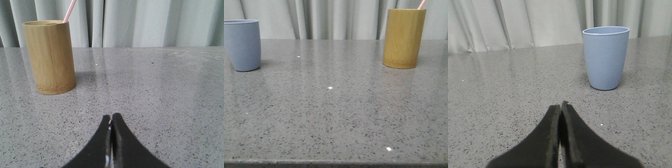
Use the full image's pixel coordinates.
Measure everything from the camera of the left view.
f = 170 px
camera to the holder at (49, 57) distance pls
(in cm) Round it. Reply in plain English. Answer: In camera coordinates, the holder at (49, 57) has a depth of 30 cm.
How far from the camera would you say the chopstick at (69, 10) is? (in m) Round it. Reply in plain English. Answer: The z-distance from the camera to the chopstick at (69, 10) is 0.31 m.
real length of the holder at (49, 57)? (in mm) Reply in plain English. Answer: End to end, the holder at (49, 57) spans about 148 mm.
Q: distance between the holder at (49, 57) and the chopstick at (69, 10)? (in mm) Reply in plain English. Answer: The chopstick at (69, 10) lies at a distance from the holder at (49, 57) of about 91 mm.
